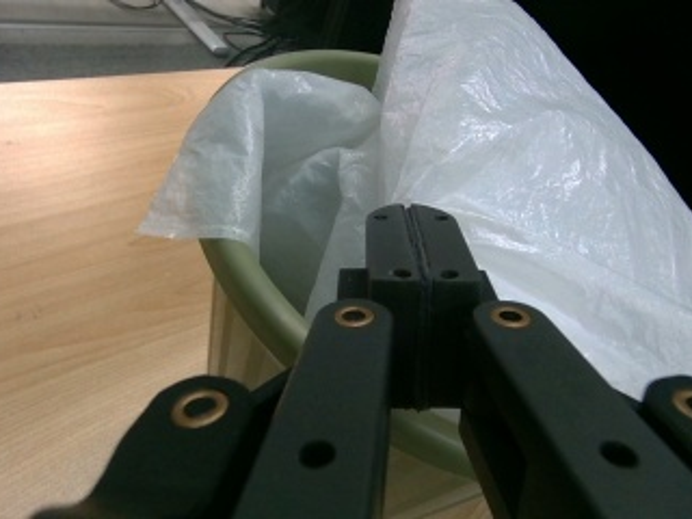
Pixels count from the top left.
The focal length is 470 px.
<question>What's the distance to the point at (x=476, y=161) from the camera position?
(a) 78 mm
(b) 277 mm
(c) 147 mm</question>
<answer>(c)</answer>
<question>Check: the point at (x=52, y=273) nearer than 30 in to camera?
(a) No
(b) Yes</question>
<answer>(b)</answer>
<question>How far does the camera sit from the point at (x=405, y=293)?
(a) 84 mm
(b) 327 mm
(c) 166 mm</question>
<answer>(a)</answer>
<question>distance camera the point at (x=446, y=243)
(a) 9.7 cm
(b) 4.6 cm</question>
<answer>(a)</answer>
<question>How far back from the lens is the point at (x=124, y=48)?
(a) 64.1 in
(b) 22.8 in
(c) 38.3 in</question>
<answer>(a)</answer>
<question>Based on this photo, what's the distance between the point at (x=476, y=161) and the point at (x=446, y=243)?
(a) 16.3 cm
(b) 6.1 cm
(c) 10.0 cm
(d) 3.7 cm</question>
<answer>(b)</answer>
